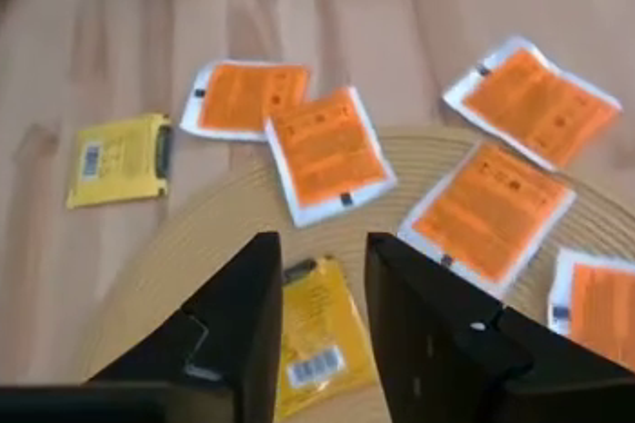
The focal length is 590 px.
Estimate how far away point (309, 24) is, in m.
0.435
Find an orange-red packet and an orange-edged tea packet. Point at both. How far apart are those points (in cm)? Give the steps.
Orange-red packet: at (481, 222), depth ~ 32.8 cm
Orange-edged tea packet: at (525, 100), depth ~ 36.0 cm
Offset in the image plane ~ 8.1 cm
Depth offset = 36.0 - 32.8 = 3.2 cm
Total distance = sqrt(offset in the image plane**2 + depth offset**2) = sqrt(8.1**2 + 3.2**2) = 8.7 cm
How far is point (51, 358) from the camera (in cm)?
36.2
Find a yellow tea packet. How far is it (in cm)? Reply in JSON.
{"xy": [122, 147], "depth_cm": 42.2}
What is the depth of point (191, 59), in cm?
44.8
